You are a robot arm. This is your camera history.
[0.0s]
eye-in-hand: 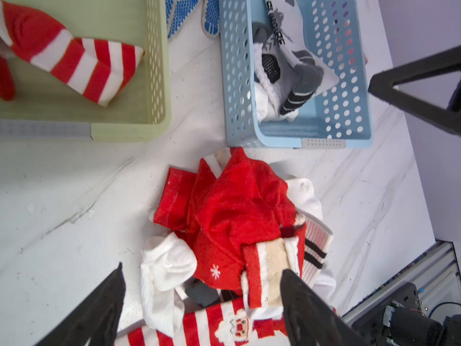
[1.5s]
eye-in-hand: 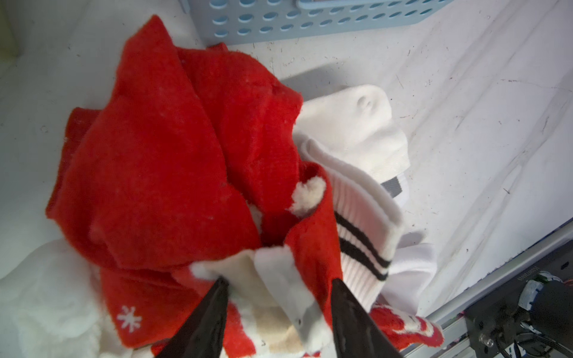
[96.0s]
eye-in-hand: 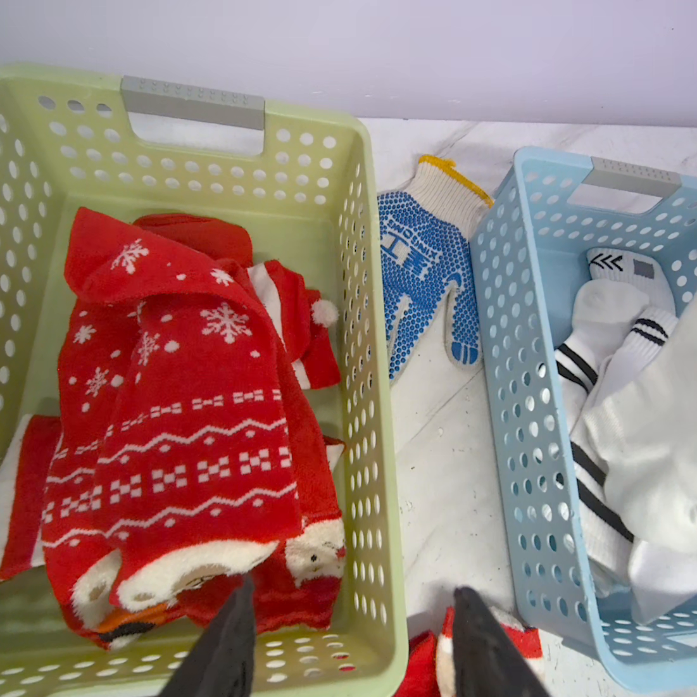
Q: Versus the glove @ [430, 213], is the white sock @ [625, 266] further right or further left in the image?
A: right
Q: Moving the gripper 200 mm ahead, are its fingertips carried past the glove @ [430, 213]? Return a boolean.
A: False
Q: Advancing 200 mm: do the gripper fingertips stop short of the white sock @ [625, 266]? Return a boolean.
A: True
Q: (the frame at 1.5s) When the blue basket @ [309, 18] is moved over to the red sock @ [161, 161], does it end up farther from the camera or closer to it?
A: closer
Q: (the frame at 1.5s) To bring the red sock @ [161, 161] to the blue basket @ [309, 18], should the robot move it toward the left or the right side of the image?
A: right
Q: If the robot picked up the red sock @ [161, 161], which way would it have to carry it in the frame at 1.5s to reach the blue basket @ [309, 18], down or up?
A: up
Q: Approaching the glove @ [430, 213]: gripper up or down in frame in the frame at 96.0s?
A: up
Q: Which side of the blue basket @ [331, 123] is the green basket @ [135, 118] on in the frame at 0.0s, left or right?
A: left
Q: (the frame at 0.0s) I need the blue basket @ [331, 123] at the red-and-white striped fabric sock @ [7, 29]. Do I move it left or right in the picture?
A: left
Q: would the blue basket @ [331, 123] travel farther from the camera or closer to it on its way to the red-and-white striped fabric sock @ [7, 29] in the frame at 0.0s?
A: closer
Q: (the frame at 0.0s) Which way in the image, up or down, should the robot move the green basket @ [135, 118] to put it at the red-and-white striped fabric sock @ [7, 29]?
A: up
